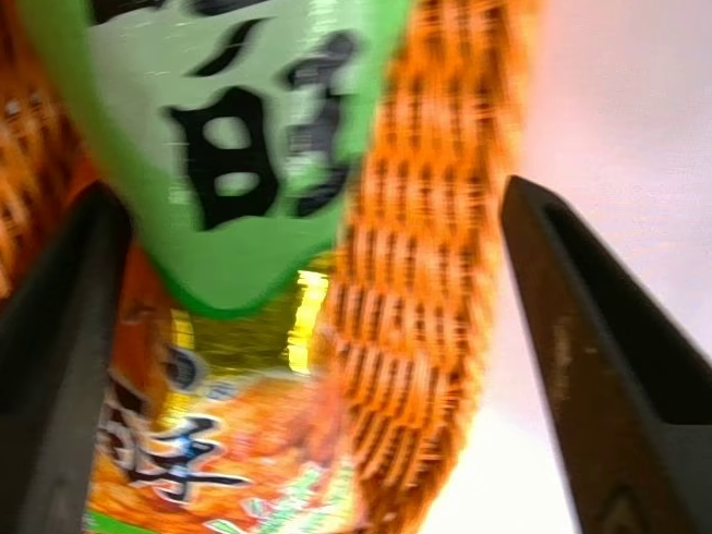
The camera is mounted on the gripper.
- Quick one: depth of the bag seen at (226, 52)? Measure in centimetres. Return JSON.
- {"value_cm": 8.7}
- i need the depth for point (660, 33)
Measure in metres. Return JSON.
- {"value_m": 0.273}
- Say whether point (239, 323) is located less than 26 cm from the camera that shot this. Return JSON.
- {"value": true}
